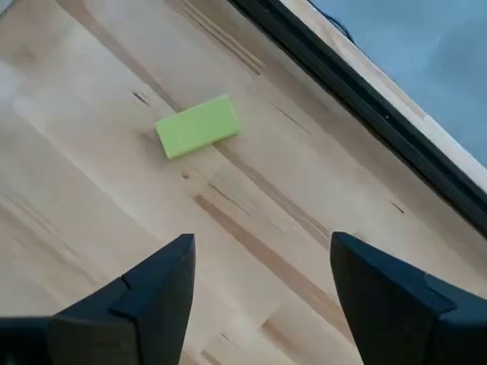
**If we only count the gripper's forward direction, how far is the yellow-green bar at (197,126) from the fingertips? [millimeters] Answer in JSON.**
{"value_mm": 166}

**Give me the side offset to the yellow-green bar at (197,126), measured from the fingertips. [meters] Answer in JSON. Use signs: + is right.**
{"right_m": -0.040}

